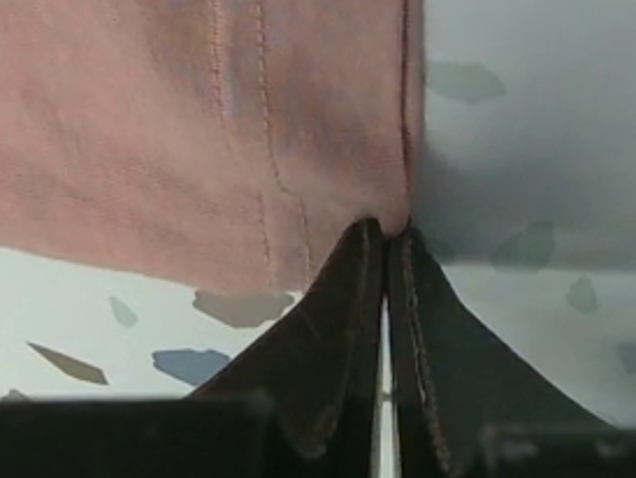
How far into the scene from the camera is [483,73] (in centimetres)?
12.3

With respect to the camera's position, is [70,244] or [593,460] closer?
[593,460]

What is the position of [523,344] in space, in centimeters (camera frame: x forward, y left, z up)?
(16.2, -3.7, -1.8)

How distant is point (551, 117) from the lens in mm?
126

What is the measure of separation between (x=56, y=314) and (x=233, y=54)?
88 mm

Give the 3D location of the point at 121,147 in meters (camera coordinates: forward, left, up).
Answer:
(0.152, 0.032, 0.015)

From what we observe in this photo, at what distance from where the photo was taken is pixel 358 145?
0.447ft

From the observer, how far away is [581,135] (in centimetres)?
12.6

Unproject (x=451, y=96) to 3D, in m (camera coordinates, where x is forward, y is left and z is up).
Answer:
(0.128, -0.019, 0.020)

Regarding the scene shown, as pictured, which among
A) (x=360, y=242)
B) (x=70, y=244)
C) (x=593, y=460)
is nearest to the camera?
(x=593, y=460)

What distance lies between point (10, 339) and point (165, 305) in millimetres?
45

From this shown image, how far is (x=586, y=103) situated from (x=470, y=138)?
0.059 feet

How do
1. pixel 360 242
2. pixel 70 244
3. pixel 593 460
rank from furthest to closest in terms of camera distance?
pixel 70 244
pixel 360 242
pixel 593 460

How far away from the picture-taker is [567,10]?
0.370 feet

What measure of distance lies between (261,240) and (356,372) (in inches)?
2.85

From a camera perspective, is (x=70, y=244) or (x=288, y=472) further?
(x=70, y=244)

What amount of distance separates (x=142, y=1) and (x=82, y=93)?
0.080ft

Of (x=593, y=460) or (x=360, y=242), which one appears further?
(x=360, y=242)

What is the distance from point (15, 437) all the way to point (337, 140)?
0.104 m

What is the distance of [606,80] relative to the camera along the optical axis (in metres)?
0.118

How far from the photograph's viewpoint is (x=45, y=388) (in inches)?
8.59

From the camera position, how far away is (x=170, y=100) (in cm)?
13.9

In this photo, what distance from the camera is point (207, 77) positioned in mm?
134
